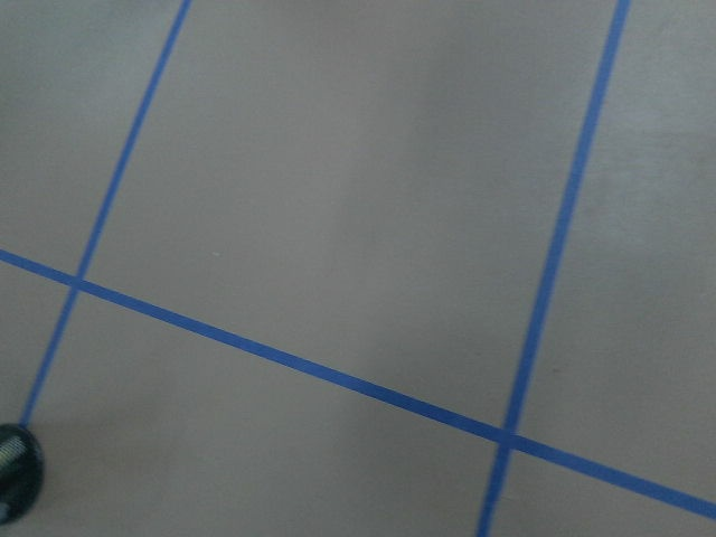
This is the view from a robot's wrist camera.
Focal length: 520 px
From the camera, how far is the spot at (10, 289)? Somewhere near 20.3 in.
What's the depth of the spot at (228, 289) in this frame? Somewhere near 17.8 in.
Kindly provide the distance between the spot at (10, 289) and the spot at (163, 149). I get 8.3 in.
distance from camera to the spot at (232, 213)? The depth is 18.4 in.
Is it the case that the spot at (163, 149) is closer to the camera than the spot at (691, 238)? Yes or no? no
how far is it the spot at (275, 505) to the spot at (214, 122) 13.6 in or so.
Which one is deeper in the image, the spot at (214, 122) or the spot at (275, 505)? I'd go with the spot at (214, 122).
